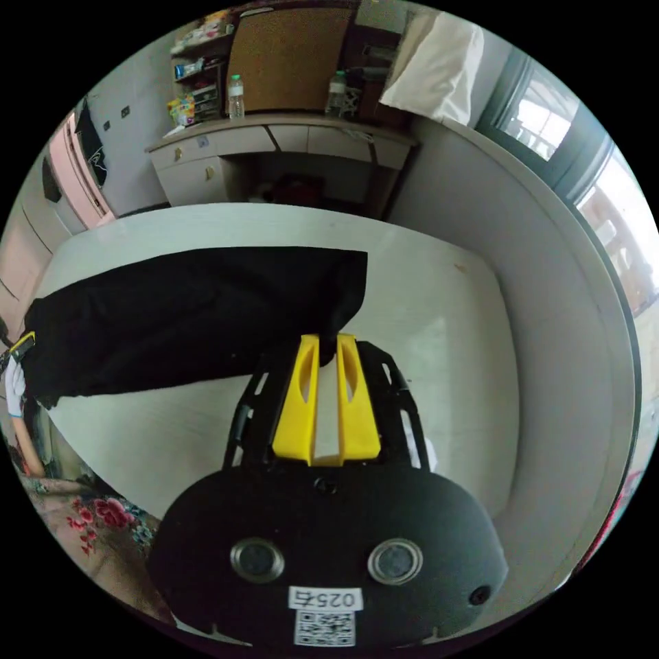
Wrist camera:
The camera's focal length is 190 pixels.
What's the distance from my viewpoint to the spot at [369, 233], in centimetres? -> 26
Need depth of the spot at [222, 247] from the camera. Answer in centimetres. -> 22
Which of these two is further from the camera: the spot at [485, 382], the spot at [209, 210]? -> spot at [209, 210]
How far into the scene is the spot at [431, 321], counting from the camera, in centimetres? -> 22
